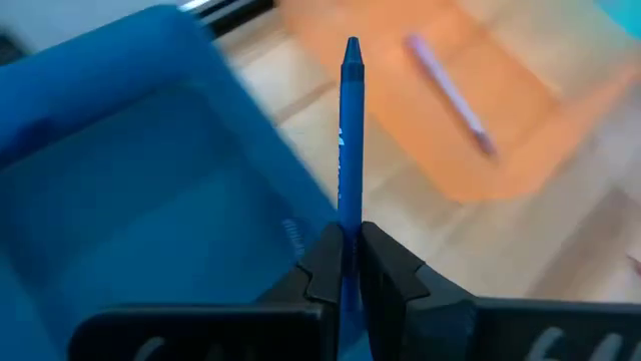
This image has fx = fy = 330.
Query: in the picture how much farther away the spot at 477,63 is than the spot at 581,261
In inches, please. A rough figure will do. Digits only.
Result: 2
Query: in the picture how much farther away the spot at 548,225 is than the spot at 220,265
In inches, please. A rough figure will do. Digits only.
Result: 2
